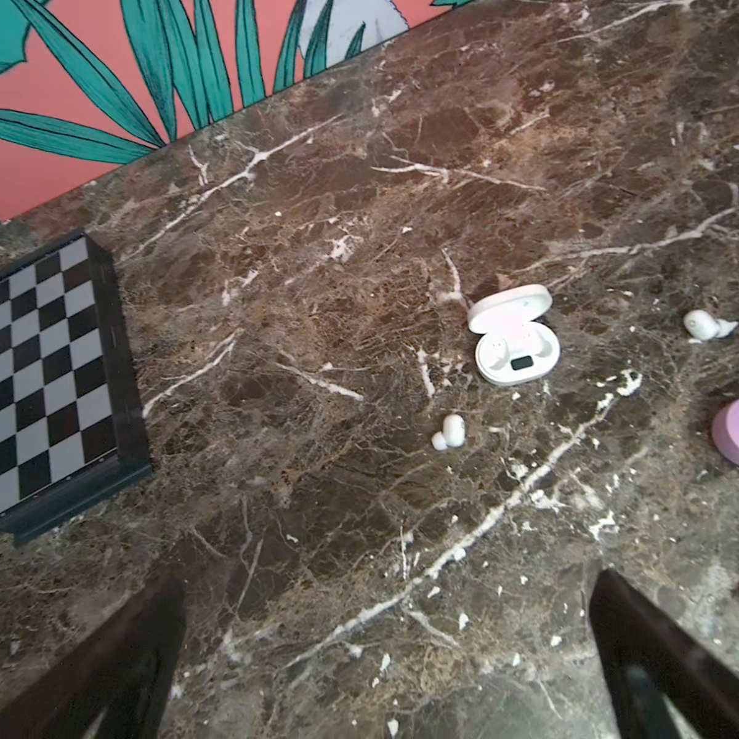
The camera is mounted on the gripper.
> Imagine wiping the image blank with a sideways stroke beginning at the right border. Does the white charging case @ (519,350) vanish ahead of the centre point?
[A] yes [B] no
[A] yes
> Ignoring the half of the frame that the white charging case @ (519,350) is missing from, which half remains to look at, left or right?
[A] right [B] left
[A] right
